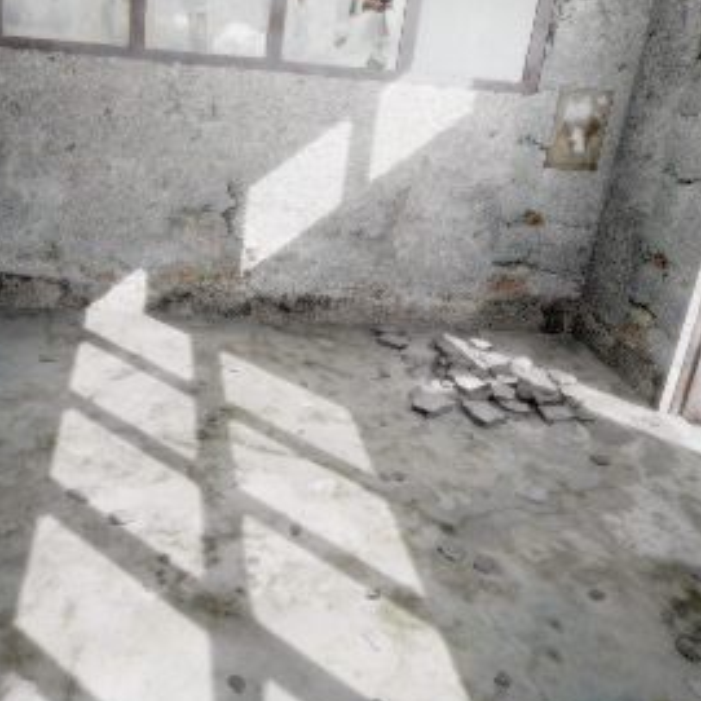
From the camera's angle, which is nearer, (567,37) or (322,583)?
(322,583)

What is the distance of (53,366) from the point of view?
7.23 metres

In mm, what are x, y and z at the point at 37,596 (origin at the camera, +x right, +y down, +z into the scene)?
(-1821, 1394, 4730)

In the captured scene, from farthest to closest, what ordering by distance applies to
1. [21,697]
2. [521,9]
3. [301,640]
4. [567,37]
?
[521,9] > [567,37] > [301,640] > [21,697]

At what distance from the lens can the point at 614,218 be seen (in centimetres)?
893

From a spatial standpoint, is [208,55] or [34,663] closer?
[34,663]

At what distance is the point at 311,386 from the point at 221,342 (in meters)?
1.17

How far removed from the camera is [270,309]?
8.87 metres

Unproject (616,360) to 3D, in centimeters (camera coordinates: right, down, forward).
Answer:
(267, 5, 886)

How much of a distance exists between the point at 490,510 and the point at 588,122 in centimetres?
451

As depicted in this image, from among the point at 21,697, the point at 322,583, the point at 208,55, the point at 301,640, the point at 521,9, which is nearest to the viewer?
the point at 21,697

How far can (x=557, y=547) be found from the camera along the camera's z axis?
5995 mm

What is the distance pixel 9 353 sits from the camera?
24.0 feet

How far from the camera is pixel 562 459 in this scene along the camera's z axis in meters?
7.12

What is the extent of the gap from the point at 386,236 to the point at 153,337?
266 cm

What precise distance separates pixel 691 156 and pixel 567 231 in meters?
1.72

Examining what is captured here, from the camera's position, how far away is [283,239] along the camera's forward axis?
855 cm

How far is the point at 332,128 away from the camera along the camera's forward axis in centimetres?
816

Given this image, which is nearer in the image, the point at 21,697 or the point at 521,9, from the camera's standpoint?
the point at 21,697

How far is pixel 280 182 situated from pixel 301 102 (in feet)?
2.72

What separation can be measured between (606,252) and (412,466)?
383cm

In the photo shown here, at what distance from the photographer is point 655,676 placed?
503 cm

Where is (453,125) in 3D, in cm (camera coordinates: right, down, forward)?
(101, -233, 841)
